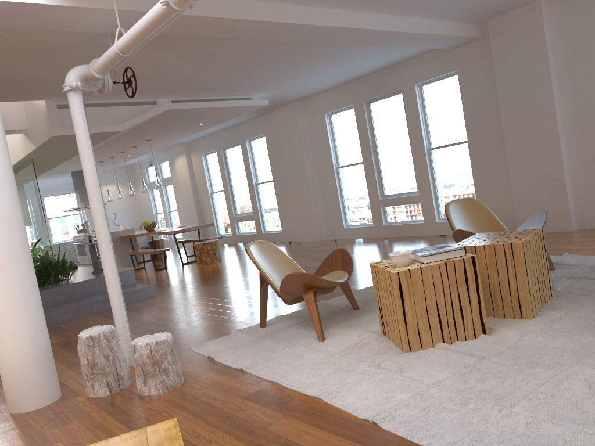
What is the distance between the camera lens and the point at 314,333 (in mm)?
3928

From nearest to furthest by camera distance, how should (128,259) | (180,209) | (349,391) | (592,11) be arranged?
(349,391) → (592,11) → (128,259) → (180,209)

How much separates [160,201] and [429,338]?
13665 millimetres

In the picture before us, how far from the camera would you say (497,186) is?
23.2 ft

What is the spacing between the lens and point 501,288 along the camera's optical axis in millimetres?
3471

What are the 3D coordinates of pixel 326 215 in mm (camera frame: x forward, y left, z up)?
(9881, -563, 139)

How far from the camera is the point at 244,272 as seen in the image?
7.67m

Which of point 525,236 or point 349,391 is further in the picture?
point 525,236

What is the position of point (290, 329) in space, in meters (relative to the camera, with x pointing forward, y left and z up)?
(4.14, 0.05, -0.86)

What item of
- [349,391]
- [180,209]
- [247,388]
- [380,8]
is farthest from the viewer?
[180,209]

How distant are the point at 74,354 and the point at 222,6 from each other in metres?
3.30

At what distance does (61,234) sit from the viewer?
15784mm

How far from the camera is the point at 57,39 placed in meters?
4.36

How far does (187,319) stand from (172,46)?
2.73 metres

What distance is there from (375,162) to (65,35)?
5547mm

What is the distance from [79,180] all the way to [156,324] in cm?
961

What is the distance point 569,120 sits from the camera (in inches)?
245

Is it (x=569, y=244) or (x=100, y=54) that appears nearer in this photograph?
(x=100, y=54)

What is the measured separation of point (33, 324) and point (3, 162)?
1.07m

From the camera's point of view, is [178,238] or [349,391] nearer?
[349,391]

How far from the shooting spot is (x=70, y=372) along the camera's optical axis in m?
4.06

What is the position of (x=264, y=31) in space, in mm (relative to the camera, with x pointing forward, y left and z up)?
(4887, 317, 1816)

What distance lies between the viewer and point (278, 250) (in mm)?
4417
